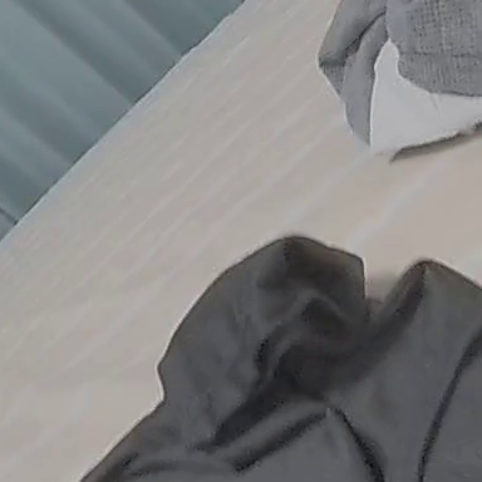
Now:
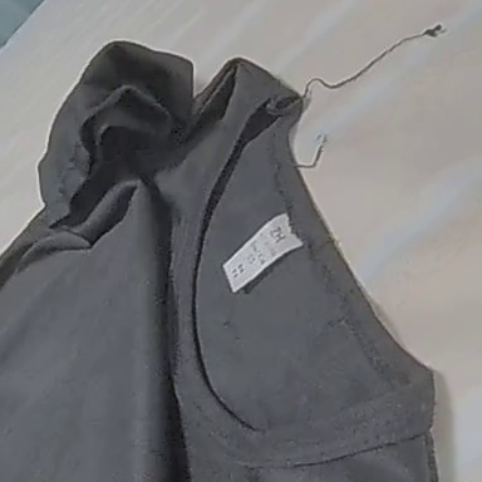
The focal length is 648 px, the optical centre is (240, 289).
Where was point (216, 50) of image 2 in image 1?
[369, 239]
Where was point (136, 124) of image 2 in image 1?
[319, 340]
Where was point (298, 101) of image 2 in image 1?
out of view
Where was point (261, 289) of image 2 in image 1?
out of view
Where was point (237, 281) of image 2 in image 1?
out of view
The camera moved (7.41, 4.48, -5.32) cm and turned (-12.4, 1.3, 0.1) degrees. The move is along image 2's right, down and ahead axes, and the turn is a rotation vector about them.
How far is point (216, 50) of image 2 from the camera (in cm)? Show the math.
Same point in image 1: (369, 239)
Lens distortion: too large to triangulate
Estimated depth: about 38.1 cm
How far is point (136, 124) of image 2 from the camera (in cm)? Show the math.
Same point in image 1: (319, 340)
Lens distortion: small
With the camera's turn undone = (319, 340) rotated by (12.4, -1.3, -0.1) degrees = (304, 199)
Disparity in x = 304 - 136 = 168 px
Pixels from centre = 304 - 240 = 64 px
Depth = (focal length * move right - pixels from centre * move ahead) / disparity = (648 * 7.41 - 64 * (-5.32)) / 168 = (4801.68 - (-340.48)) / 168 = 5142.16 / 168 = 30.6 cm
